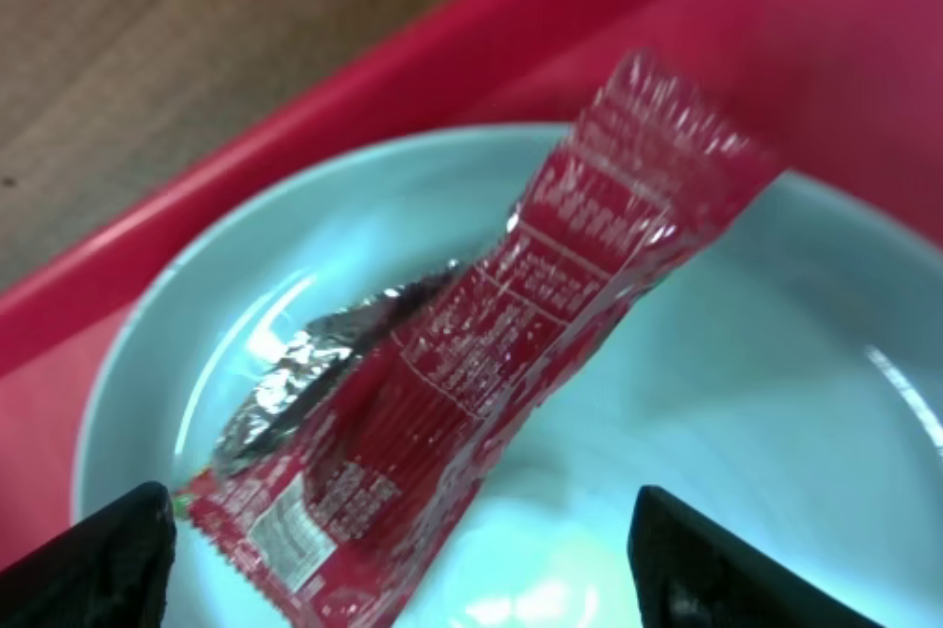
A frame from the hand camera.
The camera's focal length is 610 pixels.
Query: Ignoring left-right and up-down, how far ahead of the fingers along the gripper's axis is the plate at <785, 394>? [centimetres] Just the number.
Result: 1.5
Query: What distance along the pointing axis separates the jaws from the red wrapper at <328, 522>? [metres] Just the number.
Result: 0.010
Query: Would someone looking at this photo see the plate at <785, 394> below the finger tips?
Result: no
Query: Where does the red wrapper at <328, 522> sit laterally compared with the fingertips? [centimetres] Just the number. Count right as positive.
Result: -1.3
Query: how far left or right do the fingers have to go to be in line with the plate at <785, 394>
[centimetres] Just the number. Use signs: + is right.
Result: 6.6
